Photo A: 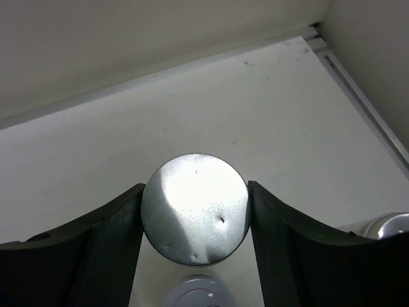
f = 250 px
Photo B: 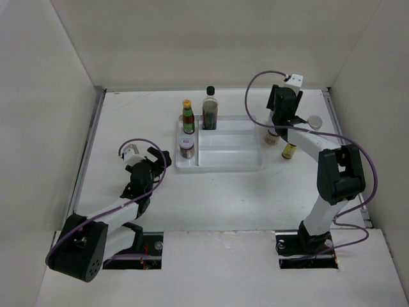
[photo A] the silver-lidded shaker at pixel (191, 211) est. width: 0.053 meters
